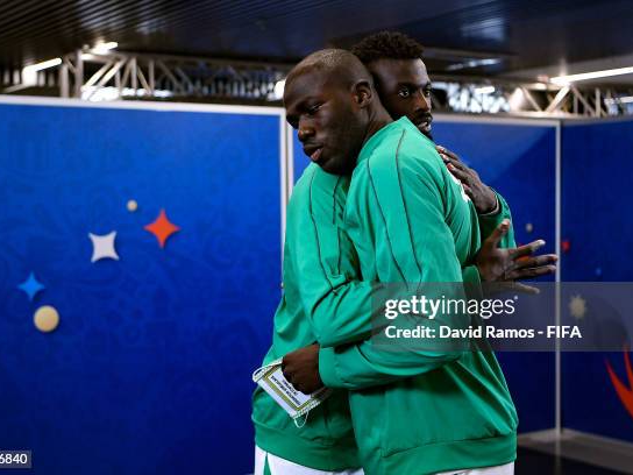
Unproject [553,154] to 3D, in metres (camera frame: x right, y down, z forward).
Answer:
(1.32, -0.46, 5.73)

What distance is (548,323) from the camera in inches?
89.5

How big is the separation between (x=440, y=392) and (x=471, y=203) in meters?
0.37

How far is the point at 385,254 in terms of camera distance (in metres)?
1.52

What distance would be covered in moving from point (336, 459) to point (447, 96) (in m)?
11.7

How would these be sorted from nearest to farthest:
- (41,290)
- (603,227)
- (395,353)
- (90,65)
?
1. (395,353)
2. (41,290)
3. (603,227)
4. (90,65)

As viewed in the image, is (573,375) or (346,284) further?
(573,375)

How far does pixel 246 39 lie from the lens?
400 inches

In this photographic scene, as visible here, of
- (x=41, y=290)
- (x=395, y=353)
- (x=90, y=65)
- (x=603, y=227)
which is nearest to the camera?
(x=395, y=353)

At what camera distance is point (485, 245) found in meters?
1.75

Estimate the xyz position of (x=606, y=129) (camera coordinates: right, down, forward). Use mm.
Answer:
(1569, -582, 5550)

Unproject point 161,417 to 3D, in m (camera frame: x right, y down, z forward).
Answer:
(-0.67, 0.78, 4.41)

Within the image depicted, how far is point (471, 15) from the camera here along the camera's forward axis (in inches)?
349

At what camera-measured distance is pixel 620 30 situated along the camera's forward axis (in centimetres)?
1007

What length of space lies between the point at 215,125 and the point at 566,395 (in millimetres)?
2648

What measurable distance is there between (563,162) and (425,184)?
4.41 metres

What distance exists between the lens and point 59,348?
13.8 feet

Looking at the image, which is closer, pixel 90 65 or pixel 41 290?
pixel 41 290

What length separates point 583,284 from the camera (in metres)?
6.01

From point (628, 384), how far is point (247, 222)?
2.31m

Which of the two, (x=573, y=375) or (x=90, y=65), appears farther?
(x=90, y=65)

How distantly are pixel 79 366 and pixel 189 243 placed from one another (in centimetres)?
70

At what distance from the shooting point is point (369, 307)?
154cm
